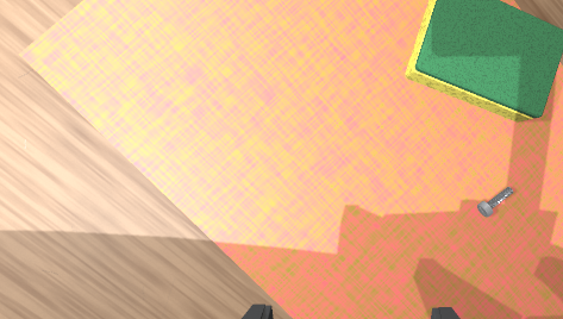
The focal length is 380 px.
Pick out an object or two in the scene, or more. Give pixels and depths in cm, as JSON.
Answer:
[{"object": "bolt", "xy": [493, 202], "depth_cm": 24.6}, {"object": "sponge", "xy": [486, 52], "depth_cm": 23.3}]

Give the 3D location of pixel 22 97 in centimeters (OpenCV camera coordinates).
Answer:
(-14.8, -3.4, 26.0)

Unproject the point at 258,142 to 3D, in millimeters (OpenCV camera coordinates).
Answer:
(-12, -10, 257)

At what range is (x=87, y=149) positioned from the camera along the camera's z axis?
0.258m

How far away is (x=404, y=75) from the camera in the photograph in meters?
0.259

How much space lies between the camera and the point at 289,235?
10.00 inches

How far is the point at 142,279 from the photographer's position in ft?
0.835

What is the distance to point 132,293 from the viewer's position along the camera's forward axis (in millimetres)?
254

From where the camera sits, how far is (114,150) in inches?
10.16

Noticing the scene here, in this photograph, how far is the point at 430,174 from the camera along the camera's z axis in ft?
0.838

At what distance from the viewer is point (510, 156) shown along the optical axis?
256 mm
